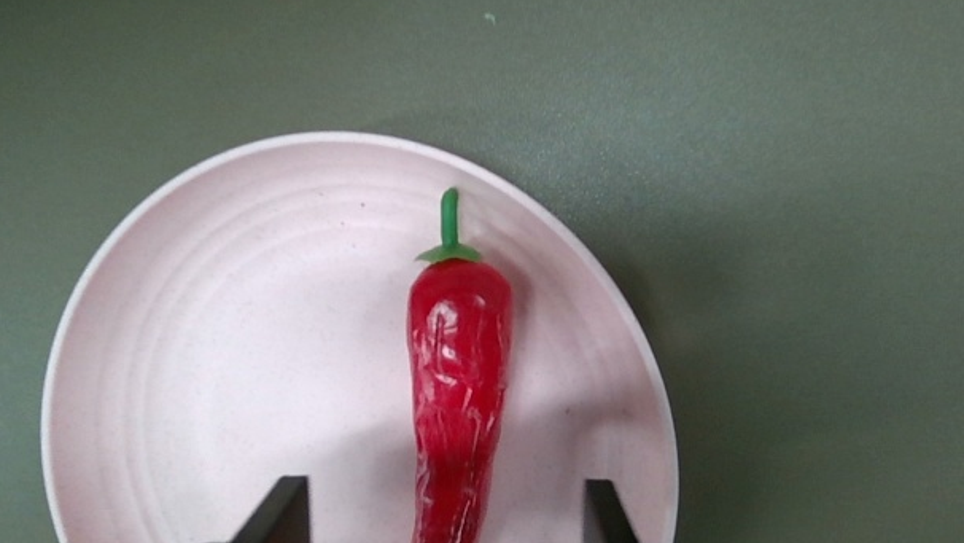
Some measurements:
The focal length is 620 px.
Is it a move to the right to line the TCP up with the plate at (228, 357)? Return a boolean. False
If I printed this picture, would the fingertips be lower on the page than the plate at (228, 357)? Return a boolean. True.
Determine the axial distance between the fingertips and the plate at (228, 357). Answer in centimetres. The plate at (228, 357) is 4.2 cm ahead.
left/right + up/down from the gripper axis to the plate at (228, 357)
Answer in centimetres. Move 7.5 cm left and 3.0 cm up.
